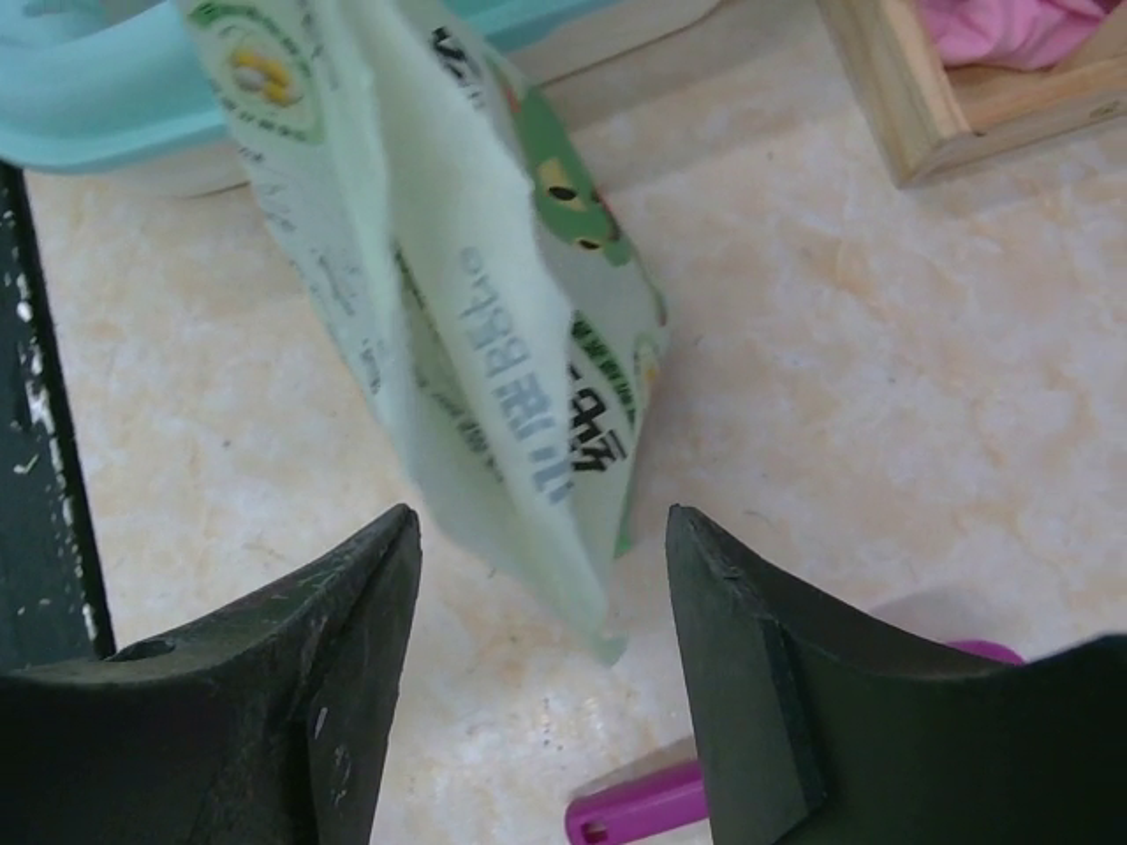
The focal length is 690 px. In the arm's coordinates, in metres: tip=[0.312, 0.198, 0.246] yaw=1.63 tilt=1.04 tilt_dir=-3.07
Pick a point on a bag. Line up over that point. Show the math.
Bag: at (486, 300)
Going straight down, the gripper lands at: (548, 524)
Offset right in the picture: about -0.015 m
Offset up in the picture: about 0.052 m
Picture right, in the arm's axes = (cos(yaw), sin(yaw)) = (cos(1.63), sin(1.63)) = (-0.059, 0.998)
Picture up, in the arm's axes = (-sin(yaw), cos(yaw)) = (-0.998, -0.059)
Move = offset right * picture right + offset up * picture up = -0.015 * (-0.059, 0.998) + 0.052 * (-0.998, -0.059) = (-0.051, -0.018) m
Target = tip + move = (0.312, 0.198) + (-0.051, -0.018) = (0.261, 0.180) m
Distance to move = sqrt((-0.051)^2 + (-0.018)^2) = 0.054 m
Already lined up (within 0.02 m)? 0.054 >= 0.02, so no
